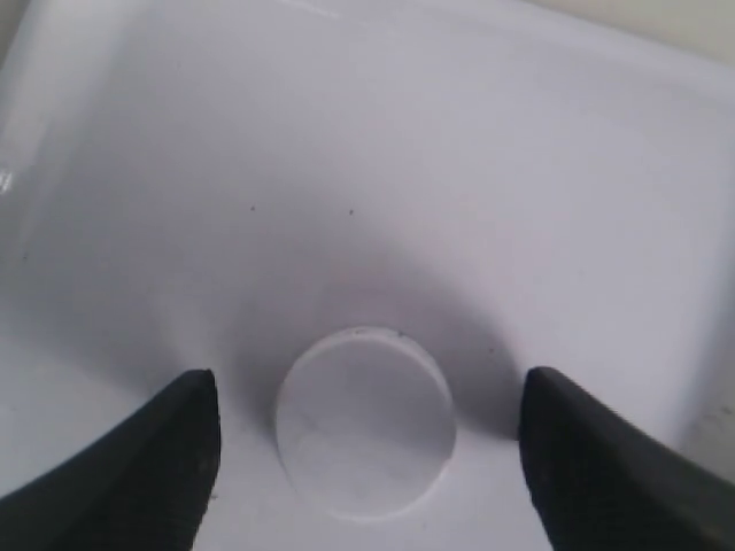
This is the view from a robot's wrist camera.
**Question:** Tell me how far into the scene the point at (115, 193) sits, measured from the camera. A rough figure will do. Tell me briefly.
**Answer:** The depth is 14 cm.

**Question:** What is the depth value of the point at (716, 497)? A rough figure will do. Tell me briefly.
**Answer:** Somewhere near 7 cm.

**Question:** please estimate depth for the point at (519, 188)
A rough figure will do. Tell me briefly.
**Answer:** Depth: 13 cm.

